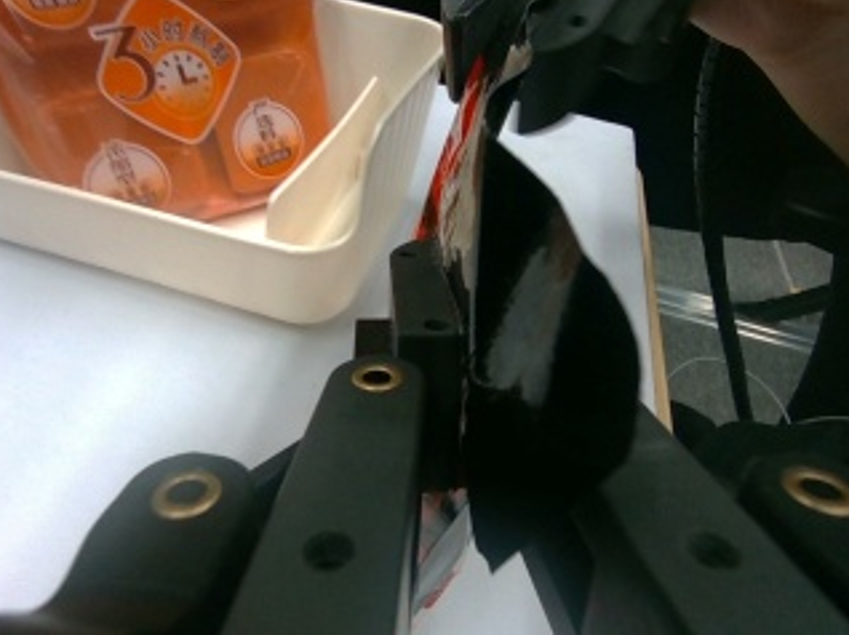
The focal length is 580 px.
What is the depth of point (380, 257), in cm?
29.3
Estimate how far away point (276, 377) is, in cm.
23.6
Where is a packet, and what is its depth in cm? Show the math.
Position in the image: (156, 89)
Opposite edges: (4, 108), (327, 108)
Span in the image = 327 - 4 = 323 px
True span ~ 13.7 cm
Distance from the camera = focal length * true span / span in the image = 580 * 13.7 / 323 = 24.6 cm
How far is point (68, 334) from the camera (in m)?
0.239
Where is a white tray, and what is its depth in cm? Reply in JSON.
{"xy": [278, 260], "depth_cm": 21.4}
